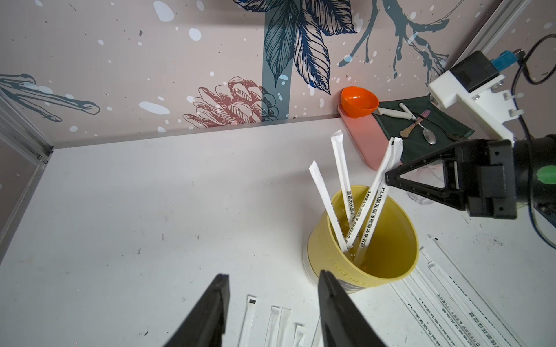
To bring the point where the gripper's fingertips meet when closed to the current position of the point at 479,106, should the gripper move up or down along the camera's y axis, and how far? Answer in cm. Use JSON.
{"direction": "up", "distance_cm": 10.8}

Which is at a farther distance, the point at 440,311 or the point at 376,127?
the point at 376,127

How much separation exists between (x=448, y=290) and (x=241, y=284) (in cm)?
37.6

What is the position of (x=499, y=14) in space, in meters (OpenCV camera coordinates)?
(0.622, -0.400, 0.538)

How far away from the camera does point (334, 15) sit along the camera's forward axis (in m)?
0.467

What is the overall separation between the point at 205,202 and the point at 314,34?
45.9 centimetres

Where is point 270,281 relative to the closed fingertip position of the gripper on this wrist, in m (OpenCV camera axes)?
(-0.007, 0.131, 0.241)

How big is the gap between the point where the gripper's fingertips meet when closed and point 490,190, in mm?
206

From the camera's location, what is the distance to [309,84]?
0.578 m

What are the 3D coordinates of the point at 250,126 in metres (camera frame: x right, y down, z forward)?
(-0.073, -0.122, 0.585)

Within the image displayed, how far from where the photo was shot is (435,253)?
39.8 cm

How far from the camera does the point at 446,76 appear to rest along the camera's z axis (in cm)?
20.5

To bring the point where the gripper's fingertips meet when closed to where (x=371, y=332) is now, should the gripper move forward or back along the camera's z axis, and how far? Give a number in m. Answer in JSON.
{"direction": "back", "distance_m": 0.034}

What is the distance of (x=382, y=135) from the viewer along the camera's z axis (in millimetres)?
592

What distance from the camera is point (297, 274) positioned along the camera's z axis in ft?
1.141

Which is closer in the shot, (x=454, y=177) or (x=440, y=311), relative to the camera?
(x=454, y=177)

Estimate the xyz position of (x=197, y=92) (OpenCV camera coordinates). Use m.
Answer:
(-0.195, -0.185, 0.497)

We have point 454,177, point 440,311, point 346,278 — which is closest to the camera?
point 454,177

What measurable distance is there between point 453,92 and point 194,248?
0.421 meters

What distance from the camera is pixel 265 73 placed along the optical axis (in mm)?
517

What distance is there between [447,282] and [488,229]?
0.193 metres

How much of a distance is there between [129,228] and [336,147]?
0.388 meters

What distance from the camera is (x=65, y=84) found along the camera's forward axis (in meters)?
0.404

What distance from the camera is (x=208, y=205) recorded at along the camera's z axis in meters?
0.406

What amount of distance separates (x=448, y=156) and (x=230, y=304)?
35.0 centimetres

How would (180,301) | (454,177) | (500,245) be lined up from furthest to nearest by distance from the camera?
1. (500,245)
2. (180,301)
3. (454,177)
